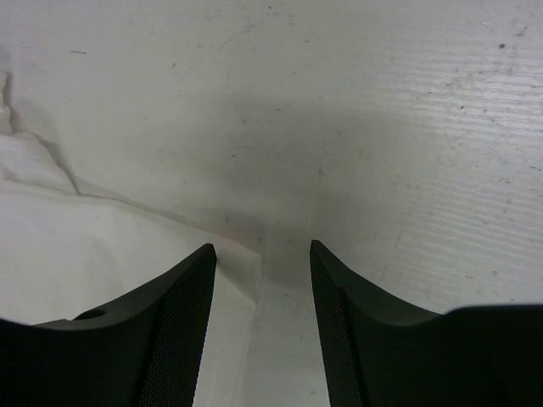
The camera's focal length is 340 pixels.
<question>From the camera's point of view, how much farther is the garment @ [85, 246] than pixel [189, 280] in centimetres?</question>
<answer>Around 8.9 centimeters deeper.</answer>
<question>Find the distance between pixel [378, 214] and the camera. I need it in centimetres.</question>
<answer>13.9 centimeters or so.</answer>
<question>Measure how far pixel [378, 214] and the garment @ [85, 246] are from each other. I need it in centimetres.</question>
<answer>My estimate is 16.7 centimeters.</answer>
